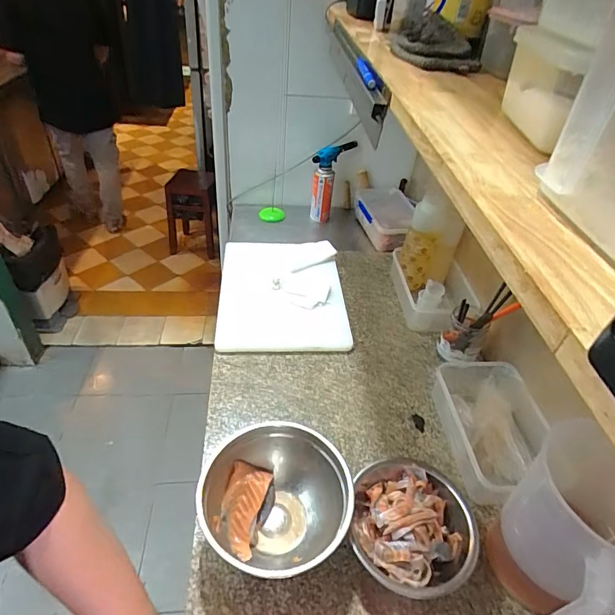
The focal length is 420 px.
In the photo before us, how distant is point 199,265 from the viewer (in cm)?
274.5

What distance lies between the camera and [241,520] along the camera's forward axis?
634 mm

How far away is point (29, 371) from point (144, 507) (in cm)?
97.1

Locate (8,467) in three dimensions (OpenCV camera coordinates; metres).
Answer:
(-0.254, 0.136, 0.357)

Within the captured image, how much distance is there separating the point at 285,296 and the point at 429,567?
640 millimetres

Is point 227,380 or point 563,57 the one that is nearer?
point 563,57

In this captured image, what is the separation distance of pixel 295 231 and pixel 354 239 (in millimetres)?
222

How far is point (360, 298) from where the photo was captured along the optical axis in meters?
1.111

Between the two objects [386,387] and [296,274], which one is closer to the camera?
[386,387]

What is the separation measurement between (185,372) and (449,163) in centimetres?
198.0

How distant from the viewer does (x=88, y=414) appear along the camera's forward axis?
1.923 m

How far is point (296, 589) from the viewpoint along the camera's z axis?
1.928ft

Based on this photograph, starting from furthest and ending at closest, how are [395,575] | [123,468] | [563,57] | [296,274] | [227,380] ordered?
[123,468], [296,274], [227,380], [395,575], [563,57]

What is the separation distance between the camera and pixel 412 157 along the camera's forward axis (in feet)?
4.327

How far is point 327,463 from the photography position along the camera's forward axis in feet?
2.154

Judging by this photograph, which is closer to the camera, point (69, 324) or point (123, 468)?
point (123, 468)

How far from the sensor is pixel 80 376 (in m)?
2.147

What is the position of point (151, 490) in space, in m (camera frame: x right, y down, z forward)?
(-0.613, 0.720, 1.656)

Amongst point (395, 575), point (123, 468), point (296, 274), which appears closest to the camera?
point (395, 575)

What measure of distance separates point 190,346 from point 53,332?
0.726m

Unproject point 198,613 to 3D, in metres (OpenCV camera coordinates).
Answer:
(-0.145, 0.407, 0.560)

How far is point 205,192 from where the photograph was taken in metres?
2.642

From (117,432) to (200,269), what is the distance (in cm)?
117.2
